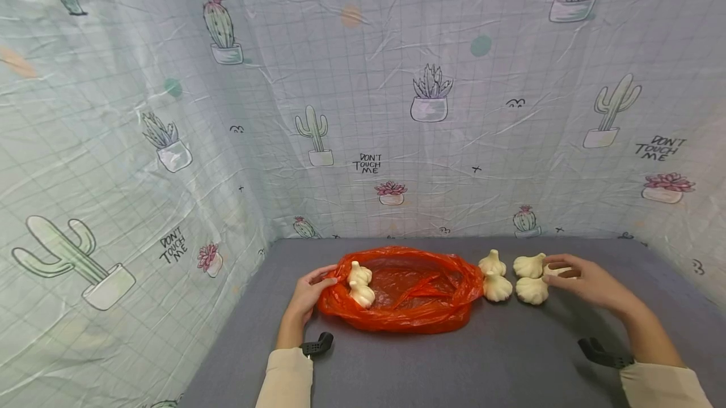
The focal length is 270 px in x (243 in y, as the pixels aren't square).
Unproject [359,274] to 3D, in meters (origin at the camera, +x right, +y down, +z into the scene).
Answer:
(-0.015, 0.177, 0.623)

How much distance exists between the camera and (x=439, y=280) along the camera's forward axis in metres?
0.634

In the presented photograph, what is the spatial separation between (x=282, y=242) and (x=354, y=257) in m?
0.282

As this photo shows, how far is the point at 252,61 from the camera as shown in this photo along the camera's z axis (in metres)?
0.537

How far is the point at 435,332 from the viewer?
534 mm

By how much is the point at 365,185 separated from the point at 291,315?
0.374 metres

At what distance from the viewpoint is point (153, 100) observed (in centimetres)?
48.4

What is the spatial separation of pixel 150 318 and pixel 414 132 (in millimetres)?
618

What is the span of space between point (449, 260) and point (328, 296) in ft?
0.942

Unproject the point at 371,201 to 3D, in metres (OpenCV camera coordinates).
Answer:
(0.014, -0.015, 0.730)

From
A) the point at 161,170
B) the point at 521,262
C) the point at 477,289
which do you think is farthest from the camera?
the point at 521,262

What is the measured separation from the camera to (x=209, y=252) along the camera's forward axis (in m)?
0.581

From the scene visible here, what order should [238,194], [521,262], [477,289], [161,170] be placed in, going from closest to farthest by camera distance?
[161,170] < [477,289] < [521,262] < [238,194]

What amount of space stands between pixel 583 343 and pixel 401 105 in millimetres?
564

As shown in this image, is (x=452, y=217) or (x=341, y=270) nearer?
(x=341, y=270)

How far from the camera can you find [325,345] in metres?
0.494

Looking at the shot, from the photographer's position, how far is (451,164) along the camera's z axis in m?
0.640

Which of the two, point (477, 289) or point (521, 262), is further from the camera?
point (521, 262)

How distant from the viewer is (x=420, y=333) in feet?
1.777

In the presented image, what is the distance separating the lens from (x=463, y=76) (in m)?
0.525

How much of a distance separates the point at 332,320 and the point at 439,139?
1.660 feet

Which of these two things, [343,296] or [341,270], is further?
[341,270]

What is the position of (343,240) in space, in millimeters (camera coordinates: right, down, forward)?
(-71, 117, 825)
